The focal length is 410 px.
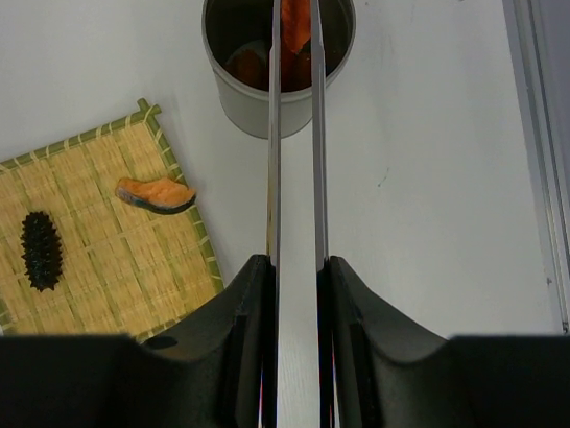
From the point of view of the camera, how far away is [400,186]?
17.21 inches

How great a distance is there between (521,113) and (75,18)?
1.594 ft

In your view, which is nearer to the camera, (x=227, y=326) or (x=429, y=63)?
(x=227, y=326)

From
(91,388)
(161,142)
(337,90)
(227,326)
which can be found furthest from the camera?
(337,90)

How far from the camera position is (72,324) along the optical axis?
404 mm

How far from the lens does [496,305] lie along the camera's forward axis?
0.45 meters

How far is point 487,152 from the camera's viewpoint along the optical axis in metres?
0.45

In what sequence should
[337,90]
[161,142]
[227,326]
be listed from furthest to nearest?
[337,90] → [161,142] → [227,326]

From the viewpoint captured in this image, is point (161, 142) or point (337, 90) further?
point (337, 90)

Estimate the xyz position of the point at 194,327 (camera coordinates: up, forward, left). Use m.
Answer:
(-0.023, 0.084, 0.018)

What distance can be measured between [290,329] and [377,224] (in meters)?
0.14

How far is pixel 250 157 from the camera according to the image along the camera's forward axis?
42.5cm

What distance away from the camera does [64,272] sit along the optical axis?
40.5 centimetres

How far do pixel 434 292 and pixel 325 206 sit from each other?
0.15 m

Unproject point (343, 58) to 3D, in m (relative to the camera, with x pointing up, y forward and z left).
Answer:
(0.107, 0.279, -0.041)

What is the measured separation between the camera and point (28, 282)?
401 millimetres

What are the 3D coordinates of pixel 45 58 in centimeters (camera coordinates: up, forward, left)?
(15.3, 41.0, 23.7)

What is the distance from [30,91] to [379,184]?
14.30 inches

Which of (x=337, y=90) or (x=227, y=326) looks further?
(x=337, y=90)

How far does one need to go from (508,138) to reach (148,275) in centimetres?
41.6

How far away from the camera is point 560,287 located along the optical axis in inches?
17.97

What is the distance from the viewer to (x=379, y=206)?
0.43 meters

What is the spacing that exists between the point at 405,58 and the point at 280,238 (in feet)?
0.78
